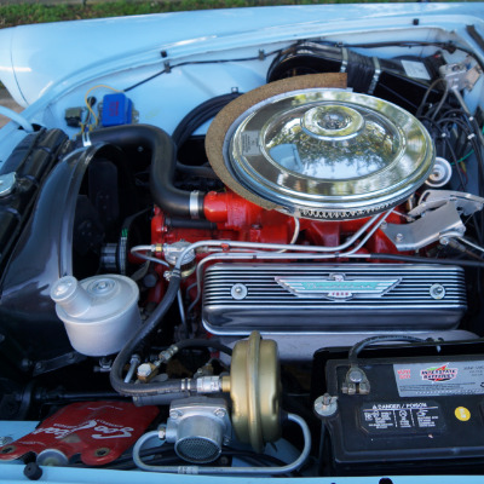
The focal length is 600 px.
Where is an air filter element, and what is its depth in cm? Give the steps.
Position in the image: (327, 154)
Edge pixels: (223, 149), (433, 159)
Apparent size = √((433 − 223)² + (159 − 149)²) = 210 px
True size ≈ 34.3 cm
Distance = focal length × true size / apparent size = 600 × 34.3 / 210 = 98.0 cm
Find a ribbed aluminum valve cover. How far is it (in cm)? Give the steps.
Position in the image: (330, 298)
Edge pixels: (205, 298), (464, 295)
Apparent size = √((464 − 205)² + (298 − 295)²) = 259 px
True size ≈ 40.2 cm
Distance = focal length × true size / apparent size = 600 × 40.2 / 259 = 93.1 cm
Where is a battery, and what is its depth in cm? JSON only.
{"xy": [453, 418], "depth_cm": 76.0}
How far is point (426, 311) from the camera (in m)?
0.930
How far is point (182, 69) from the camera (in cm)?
137.6
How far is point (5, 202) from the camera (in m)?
0.967
